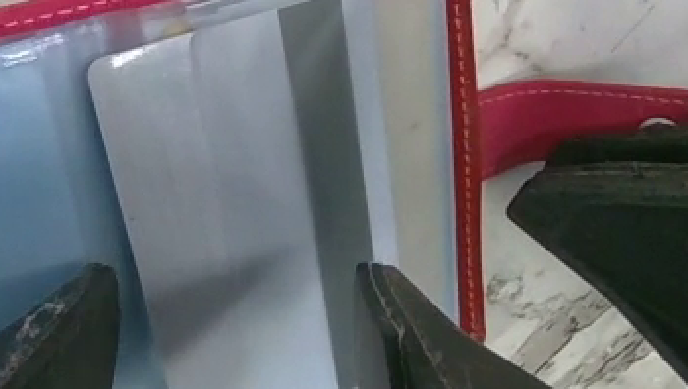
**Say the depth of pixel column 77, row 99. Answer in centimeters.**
13.9 cm.

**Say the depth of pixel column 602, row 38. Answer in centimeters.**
20.7 cm.

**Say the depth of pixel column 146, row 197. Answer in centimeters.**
15.0 cm.

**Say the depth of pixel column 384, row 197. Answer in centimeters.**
17.9 cm.

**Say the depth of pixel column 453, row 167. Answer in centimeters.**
18.9 cm.

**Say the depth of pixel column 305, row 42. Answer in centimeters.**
15.8 cm.

